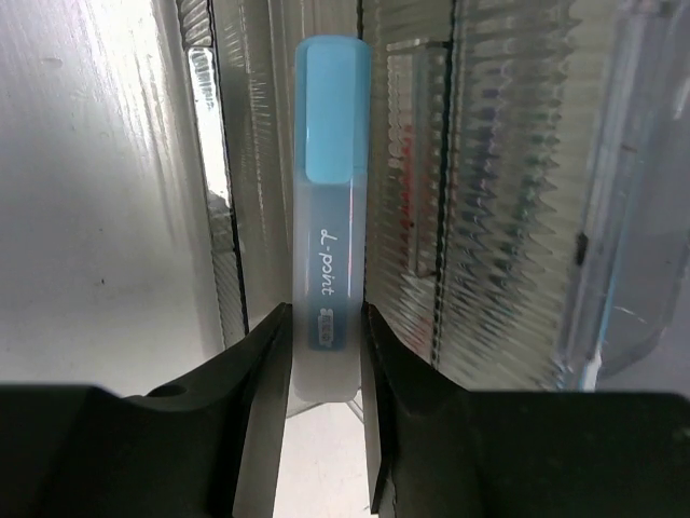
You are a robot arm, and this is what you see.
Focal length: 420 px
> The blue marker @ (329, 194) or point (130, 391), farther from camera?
point (130, 391)
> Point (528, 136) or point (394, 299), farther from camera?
point (394, 299)
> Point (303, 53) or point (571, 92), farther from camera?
point (303, 53)
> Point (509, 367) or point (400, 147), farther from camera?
point (400, 147)
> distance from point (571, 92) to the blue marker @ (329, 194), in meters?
0.075
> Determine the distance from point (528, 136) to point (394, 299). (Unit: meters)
0.082
